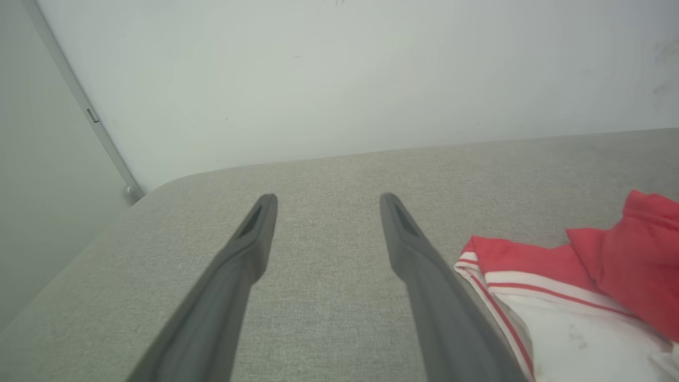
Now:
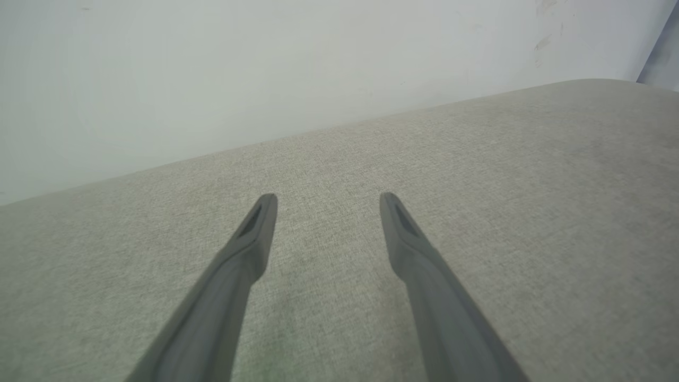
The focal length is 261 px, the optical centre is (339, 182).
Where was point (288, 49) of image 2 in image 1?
[418, 85]
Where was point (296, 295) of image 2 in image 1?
[431, 220]
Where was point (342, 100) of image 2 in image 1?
[453, 124]
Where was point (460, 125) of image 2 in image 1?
[546, 154]
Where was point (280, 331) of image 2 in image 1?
[424, 230]
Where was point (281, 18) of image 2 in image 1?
[417, 65]
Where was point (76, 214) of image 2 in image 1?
[303, 175]
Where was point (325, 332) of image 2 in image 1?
[445, 233]
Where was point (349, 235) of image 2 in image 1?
[458, 202]
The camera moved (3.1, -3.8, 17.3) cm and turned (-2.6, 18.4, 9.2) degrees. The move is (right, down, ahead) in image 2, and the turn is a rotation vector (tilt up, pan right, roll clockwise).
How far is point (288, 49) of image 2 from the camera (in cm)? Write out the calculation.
Same point in image 1: (418, 85)
Lens distortion: small
Corrected for the turn = (418, 85) rotated by (2.6, -18.4, -9.2) degrees = (316, 70)
Parallax in x = 316 - 288 = 28 px
Pixels from centre = 316 - 339 = -23 px
Depth = (focal length * move right - pixels from centre * move ahead) / parallax = (261 * 3.1 - (-23) * 17.3) / 28 = (809.1 - (-397.9)) / 28 = 1207 / 28 = 43.1 cm
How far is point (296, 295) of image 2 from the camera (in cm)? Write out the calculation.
Same point in image 1: (431, 220)
Lens distortion: small
Corrected for the turn = (431, 220) rotated by (2.6, -18.4, -9.2) degrees = (347, 198)
Parallax in y = 198 - 295 = -97 px
Pixels from centre = 198 - 182 = 16 px
Depth = (focal length * move down - pixels from centre * move ahead) / parallax = (261 * (-3.8) - 16 * 17.3) / (-97) = (-991.8 - 276.8) / (-97) = -1268.6 / (-97) = 13.1 cm
